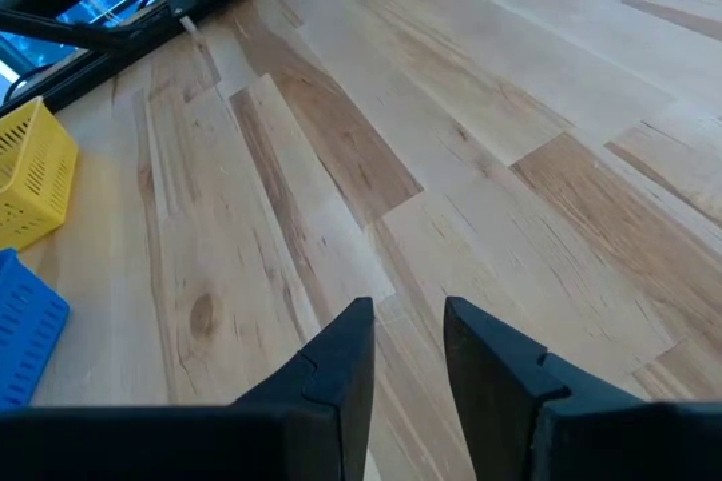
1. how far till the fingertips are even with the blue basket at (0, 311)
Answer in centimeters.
Approximately 13.3 centimeters.
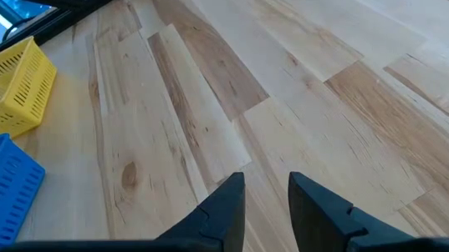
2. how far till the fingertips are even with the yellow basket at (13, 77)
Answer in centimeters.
Approximately 25.8 centimeters.
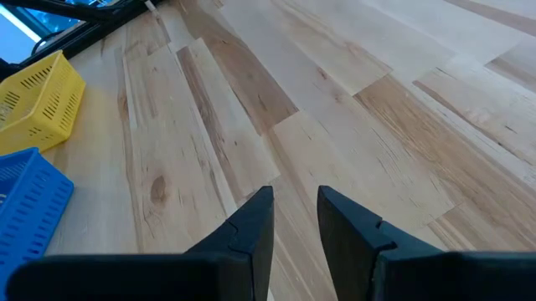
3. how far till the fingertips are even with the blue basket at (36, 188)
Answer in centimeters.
Approximately 13.8 centimeters.
